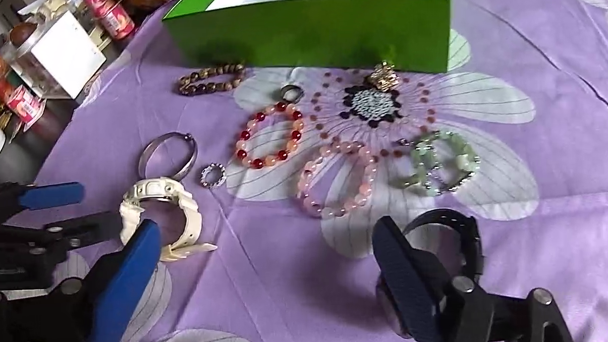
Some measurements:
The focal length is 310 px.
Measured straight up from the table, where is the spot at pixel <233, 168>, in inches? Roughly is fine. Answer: Its height is 0 in.
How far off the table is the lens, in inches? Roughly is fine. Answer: The camera is at 7 in.
